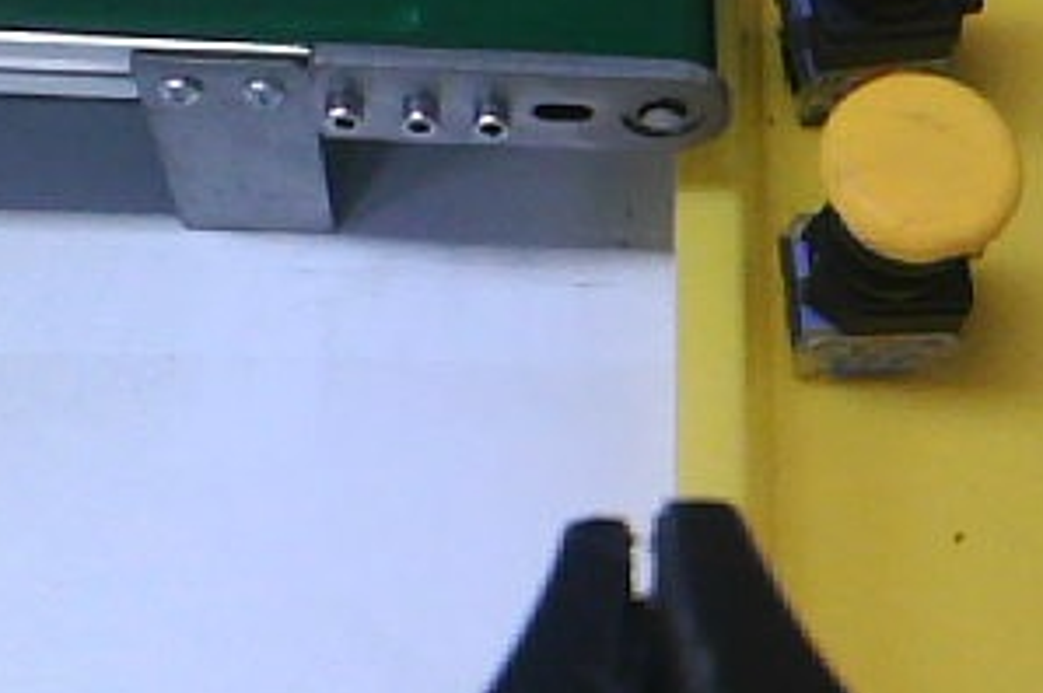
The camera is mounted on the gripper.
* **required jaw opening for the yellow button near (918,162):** 4 centimetres
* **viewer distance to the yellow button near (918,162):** 31 centimetres
